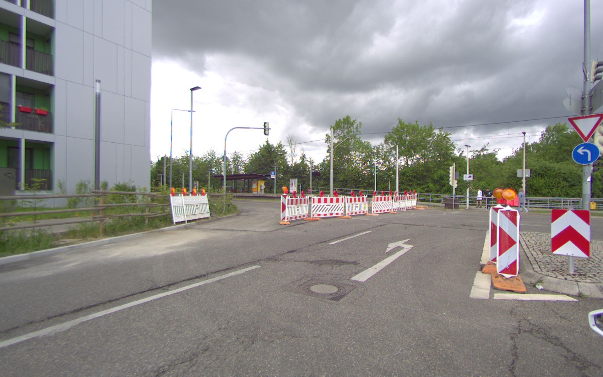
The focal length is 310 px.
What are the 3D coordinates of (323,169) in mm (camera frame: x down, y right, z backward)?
(-3332, 3215, -49678)

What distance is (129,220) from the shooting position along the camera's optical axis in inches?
375

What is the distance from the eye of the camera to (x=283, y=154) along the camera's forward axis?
58.5 m

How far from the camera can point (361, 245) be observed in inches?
313

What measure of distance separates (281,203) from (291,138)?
46.2 metres

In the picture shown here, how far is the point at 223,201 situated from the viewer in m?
17.1

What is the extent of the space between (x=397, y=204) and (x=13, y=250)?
18.3 m

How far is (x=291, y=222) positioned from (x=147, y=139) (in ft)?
42.3

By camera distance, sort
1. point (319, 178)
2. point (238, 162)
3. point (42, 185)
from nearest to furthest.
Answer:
point (42, 185), point (319, 178), point (238, 162)

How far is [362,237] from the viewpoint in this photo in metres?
9.08

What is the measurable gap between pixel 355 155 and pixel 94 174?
122ft

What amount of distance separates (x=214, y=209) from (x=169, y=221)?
5071mm

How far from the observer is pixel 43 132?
15384 millimetres

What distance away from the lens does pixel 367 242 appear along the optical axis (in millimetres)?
8318

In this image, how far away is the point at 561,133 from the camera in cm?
5053

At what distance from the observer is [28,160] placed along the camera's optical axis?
16.7m

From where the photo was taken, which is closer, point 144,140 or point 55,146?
point 55,146

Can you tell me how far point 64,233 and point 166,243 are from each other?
2882 millimetres

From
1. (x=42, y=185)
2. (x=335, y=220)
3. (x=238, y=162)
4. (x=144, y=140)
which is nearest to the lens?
(x=335, y=220)

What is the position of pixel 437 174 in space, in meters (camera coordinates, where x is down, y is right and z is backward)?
(-1.96, 16.61, -38.25)

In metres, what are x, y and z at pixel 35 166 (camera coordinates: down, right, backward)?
(-1.28, -14.47, -16.68)

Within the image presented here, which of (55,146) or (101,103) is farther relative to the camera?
(101,103)
